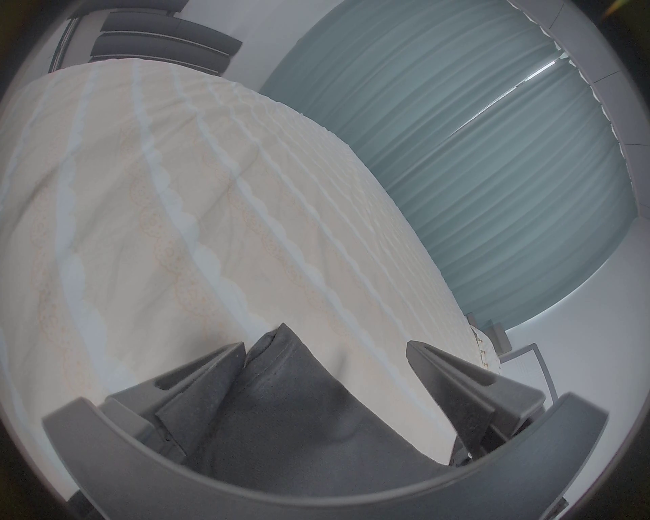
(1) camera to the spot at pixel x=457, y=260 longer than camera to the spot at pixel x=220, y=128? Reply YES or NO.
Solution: YES
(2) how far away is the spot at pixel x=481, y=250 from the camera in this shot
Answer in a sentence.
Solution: The depth of the spot at pixel x=481, y=250 is 103.2 centimeters.
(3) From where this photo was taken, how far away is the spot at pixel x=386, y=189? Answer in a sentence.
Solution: The spot at pixel x=386, y=189 has a depth from the camera of 120.4 centimeters.
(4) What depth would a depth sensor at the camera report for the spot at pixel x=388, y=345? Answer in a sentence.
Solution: The camera depth at the spot at pixel x=388, y=345 is 19.1 centimeters.
